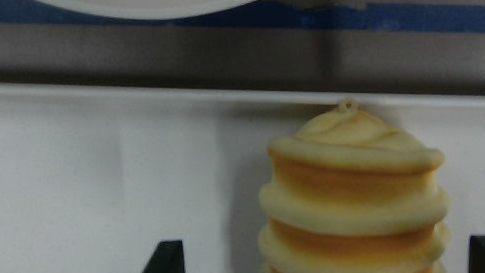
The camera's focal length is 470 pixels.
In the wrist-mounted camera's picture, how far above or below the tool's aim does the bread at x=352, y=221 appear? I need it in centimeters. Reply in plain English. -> You need 1.7 cm up.
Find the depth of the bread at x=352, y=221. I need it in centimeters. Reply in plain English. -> About 14.0 cm.
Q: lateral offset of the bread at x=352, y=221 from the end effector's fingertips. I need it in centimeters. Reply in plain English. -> 0.7 cm to the right or so.
